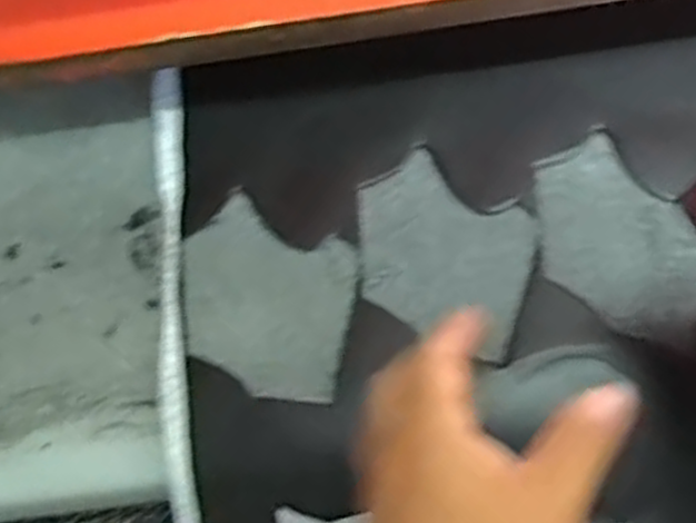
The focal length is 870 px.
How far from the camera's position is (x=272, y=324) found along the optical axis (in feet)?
1.59

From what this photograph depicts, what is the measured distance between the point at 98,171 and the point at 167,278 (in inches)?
3.69

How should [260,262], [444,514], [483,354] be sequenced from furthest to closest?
[260,262] → [483,354] → [444,514]

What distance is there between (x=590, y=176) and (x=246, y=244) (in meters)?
0.21

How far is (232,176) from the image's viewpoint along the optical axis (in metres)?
0.54

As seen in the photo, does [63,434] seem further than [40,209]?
No

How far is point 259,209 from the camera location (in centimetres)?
52.6

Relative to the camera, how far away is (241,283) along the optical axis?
0.50 m

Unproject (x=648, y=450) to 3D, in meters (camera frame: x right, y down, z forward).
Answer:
(0.150, 0.094, 0.435)

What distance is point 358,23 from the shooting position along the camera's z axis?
0.53 meters

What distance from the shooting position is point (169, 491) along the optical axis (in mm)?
442

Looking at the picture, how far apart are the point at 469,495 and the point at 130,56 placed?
35.7 cm

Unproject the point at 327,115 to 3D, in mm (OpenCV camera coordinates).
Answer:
(-13, -93, 555)

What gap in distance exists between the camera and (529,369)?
453 mm

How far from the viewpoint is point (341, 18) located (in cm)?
52.2

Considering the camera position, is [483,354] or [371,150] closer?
[483,354]

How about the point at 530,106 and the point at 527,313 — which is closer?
the point at 527,313

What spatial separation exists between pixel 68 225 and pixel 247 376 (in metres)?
0.16

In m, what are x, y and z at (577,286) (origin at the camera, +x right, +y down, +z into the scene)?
(0.126, 0.014, 0.478)

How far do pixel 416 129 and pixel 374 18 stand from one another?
2.85 inches

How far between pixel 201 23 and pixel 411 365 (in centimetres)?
27.5

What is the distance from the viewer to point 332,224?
0.52 meters

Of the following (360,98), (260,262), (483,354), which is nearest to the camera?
(483,354)
